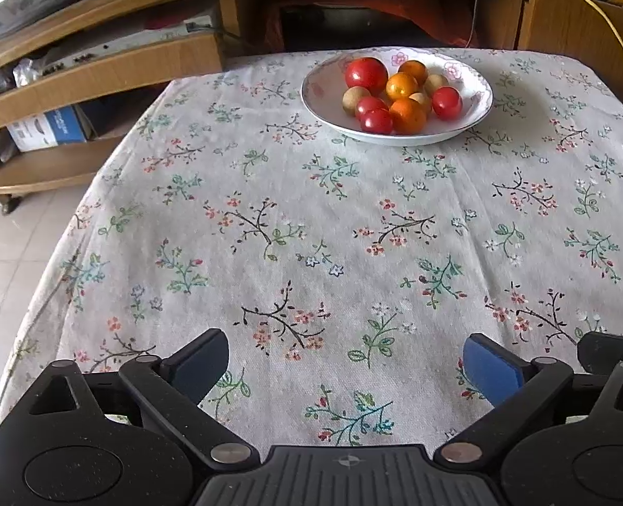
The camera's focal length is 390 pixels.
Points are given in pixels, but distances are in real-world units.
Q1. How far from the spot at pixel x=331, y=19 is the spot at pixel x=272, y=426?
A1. Roughly 55.7 centimeters.

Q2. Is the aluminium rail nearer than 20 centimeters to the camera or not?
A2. I can't find the aluminium rail in this picture.

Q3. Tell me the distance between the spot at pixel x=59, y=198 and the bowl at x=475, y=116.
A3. Somewhere around 88.2 centimeters.

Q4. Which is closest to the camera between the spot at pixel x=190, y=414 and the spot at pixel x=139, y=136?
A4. The spot at pixel x=190, y=414, I think.

